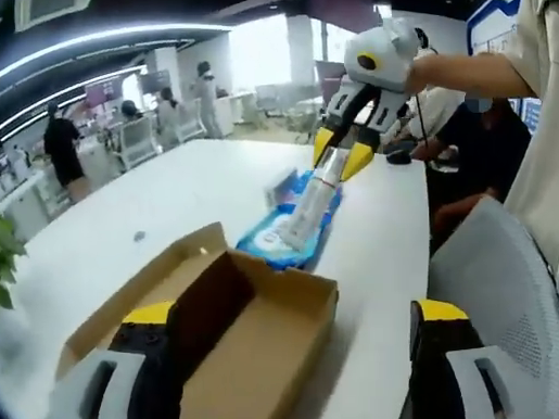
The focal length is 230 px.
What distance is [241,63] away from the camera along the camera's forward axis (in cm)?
472.8

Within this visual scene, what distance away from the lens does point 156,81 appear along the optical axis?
288.5 cm

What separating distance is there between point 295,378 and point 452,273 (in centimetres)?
28.4

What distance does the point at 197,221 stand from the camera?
1.713ft

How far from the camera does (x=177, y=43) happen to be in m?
4.561

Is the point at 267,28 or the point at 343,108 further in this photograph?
the point at 267,28

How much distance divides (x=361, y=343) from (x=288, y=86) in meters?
4.868

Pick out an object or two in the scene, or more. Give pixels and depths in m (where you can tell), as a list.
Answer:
- white table (157,205): 0.611 m
- pack (269,239): 0.385 m
- grey mesh chair (504,293)
- brown cardboard shoe box (255,326): 0.288 m

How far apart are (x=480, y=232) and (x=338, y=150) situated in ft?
0.817

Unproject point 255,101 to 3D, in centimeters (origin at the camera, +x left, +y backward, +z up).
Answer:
(54.1, -451.9, 230.4)

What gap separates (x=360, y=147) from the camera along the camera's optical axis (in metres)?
0.231

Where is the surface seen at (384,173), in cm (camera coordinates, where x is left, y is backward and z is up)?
(-32.2, -64.5, 11.1)

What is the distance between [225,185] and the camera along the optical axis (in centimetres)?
67.4

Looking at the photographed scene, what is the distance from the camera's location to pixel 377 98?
24.4cm

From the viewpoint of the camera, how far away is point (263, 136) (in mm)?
3958

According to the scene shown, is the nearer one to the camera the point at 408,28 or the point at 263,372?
the point at 408,28

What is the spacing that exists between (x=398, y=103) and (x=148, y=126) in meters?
2.833

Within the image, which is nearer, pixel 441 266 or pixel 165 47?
pixel 441 266
